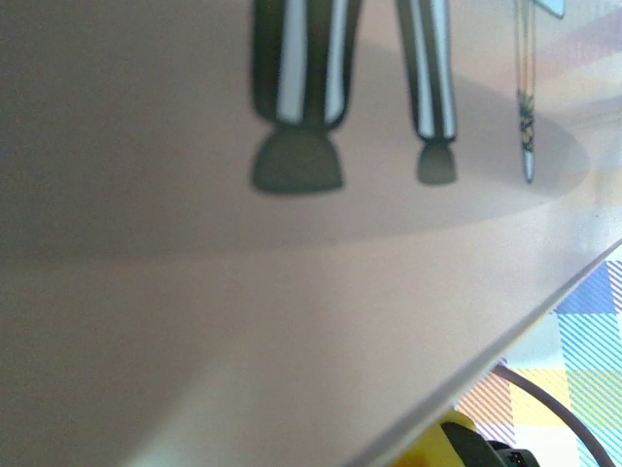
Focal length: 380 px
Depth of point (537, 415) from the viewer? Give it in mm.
Estimated at 601 millimeters.
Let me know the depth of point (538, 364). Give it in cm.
Roughly 61.8 centimeters from the viewpoint.
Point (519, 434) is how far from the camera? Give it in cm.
It's about 59.9 centimeters away.
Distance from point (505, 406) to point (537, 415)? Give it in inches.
Around 1.9 inches.
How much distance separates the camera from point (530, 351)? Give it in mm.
That's 625 millimeters.
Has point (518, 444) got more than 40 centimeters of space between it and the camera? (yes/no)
yes
